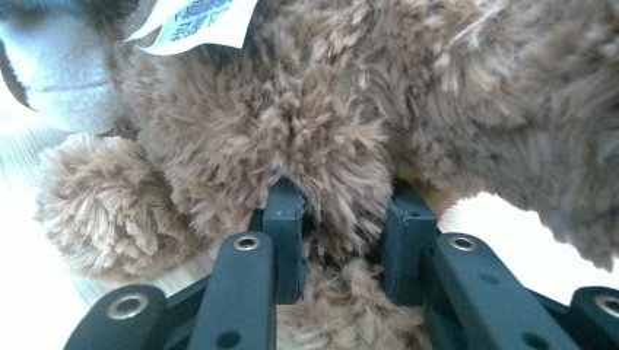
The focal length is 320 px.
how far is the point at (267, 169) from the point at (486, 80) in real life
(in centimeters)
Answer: 5.7 cm.
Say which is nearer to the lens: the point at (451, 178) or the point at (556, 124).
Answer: The point at (556, 124).
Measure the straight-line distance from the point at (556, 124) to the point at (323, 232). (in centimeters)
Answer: 5.8 cm.
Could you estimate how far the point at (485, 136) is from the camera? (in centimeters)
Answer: 7.0 cm.
